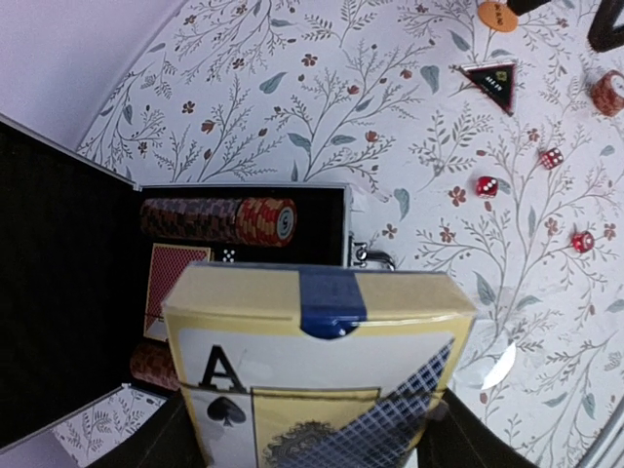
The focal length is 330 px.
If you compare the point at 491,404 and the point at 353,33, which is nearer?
the point at 491,404

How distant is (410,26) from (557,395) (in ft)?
1.30

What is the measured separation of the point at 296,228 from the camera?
0.931 feet

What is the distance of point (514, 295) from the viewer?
247 mm

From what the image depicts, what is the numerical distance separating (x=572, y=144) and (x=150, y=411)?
520 mm

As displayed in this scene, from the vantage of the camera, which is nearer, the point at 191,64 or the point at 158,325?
the point at 158,325

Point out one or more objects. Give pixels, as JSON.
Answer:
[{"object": "red card deck", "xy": [173, 267]}]

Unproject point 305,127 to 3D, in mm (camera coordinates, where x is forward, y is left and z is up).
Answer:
(306, 4, 97)

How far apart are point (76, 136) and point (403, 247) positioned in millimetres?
441

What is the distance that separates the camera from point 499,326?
242mm

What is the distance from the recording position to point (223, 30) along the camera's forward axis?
0.35 meters

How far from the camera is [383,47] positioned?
302mm

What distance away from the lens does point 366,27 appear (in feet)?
1.01

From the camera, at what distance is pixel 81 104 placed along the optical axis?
35.6 cm

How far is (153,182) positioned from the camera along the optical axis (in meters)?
0.33

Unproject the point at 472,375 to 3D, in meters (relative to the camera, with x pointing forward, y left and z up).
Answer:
(0.240, -0.138, -0.124)

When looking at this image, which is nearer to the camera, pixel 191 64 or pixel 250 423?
pixel 250 423

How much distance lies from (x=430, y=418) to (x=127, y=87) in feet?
1.53
